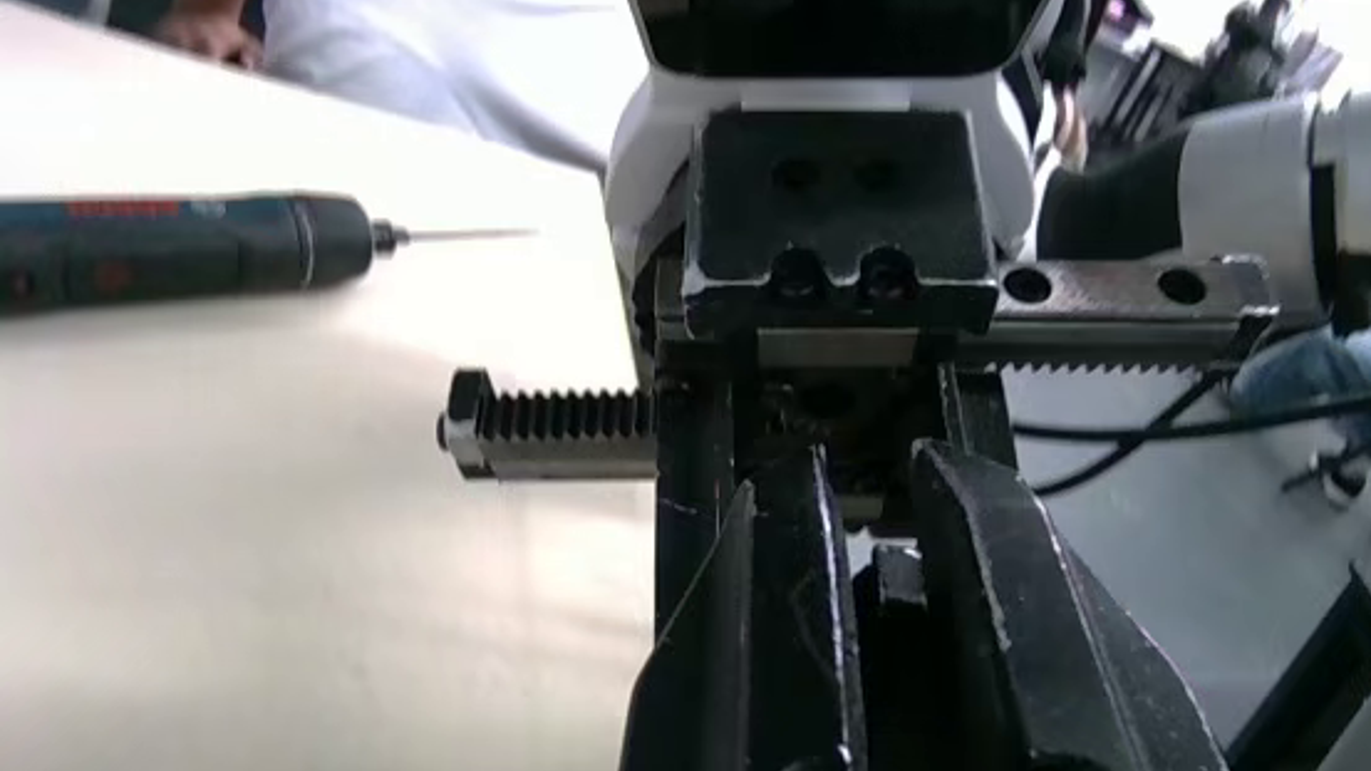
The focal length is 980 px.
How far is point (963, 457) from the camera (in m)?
0.090
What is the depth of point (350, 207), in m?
0.409
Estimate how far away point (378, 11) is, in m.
0.736
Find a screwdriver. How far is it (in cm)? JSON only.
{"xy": [68, 251], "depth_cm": 32.1}
